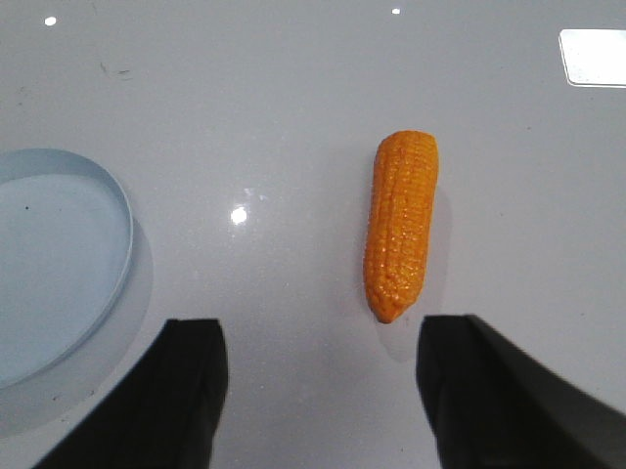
Q1. Estimate the camera's range to the corn. Reply in plain English.
A1. 0.299 m from the camera.

Q2. Planning a pinch grasp on the corn: how wide is it? Reply in plain English.
A2. Something like 0.039 m.

